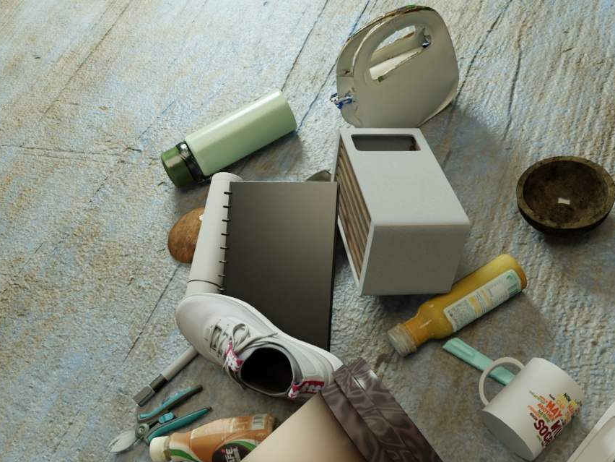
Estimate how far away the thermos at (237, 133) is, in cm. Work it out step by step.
Opposite edges: (166, 173), (289, 106)
True size parallel to the image plane: about 23.5 cm
Apparent size = sqrt((289 - 166)^2 + (173 - 106)^2) = 140 px
Focal length: about 660 px
Distance = focal length * true size / apparent size = 660 * 23.5 / 140 = 110.8 cm
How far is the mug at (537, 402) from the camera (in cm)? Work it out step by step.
Opposite edges: (489, 365), (560, 431)
True size parallel to the image plane: about 11.2 cm
Apparent size = sqrt((560 - 489)^2 + (431 - 365)^2) = 97 px
Distance = focal length * true size / apparent size = 660 * 11.2 / 97 = 76.2 cm
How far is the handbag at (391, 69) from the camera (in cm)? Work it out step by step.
Opposite edges: (336, 66), (458, 66)
True size parallel to the image plane: about 18.7 cm
Apparent size = 458 - 336 = 122 px
Distance = focal length * true size / apparent size = 660 * 18.7 / 122 = 101.2 cm
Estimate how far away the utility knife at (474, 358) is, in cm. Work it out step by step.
Opposite edges: (446, 341), (511, 380)
True size parallel to the image plane: about 9.3 cm
Apparent size = sqrt((511 - 446)^2 + (380 - 341)^2) = 76 px
Distance = focal length * true size / apparent size = 660 * 9.3 / 76 = 80.8 cm
